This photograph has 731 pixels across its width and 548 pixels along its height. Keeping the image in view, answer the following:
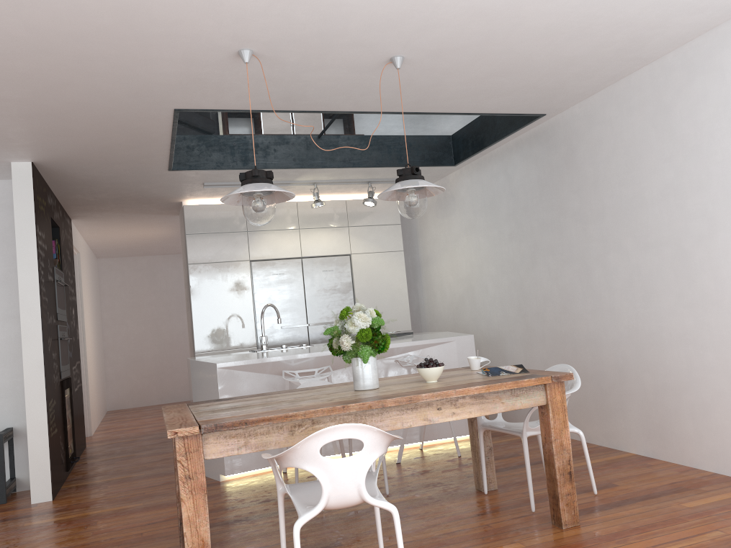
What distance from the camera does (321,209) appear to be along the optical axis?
7.08m

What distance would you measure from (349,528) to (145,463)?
301 centimetres

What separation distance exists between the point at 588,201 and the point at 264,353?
2736mm

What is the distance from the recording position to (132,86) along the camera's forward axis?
3.56m

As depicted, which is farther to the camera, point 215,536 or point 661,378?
point 661,378

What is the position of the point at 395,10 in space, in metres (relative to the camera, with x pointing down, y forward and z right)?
(-1.23, 2.97, 0.14)

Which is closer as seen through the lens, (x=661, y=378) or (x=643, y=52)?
(x=643, y=52)

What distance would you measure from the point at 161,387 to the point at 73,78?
8.11 meters

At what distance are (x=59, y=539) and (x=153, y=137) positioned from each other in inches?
104

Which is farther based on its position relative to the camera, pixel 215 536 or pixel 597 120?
pixel 597 120

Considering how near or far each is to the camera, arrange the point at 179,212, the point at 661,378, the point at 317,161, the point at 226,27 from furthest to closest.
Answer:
the point at 179,212 > the point at 317,161 > the point at 661,378 > the point at 226,27

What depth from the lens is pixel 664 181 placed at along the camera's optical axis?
3.95 metres

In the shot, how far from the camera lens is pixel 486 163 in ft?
19.5

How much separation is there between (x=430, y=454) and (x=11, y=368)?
3.40 m

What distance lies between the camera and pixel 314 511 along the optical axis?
2.41 metres

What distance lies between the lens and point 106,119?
4048mm

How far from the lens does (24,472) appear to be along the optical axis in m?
5.07

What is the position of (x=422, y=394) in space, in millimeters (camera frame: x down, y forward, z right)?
(541, 2854, 254)

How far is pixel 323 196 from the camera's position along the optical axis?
7181mm

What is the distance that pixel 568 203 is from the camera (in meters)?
4.85

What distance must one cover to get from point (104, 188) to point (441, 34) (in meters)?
3.80

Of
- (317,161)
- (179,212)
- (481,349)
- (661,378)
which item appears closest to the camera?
(661,378)

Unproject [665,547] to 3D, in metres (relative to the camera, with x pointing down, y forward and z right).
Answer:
(1.17, 2.73, 1.28)
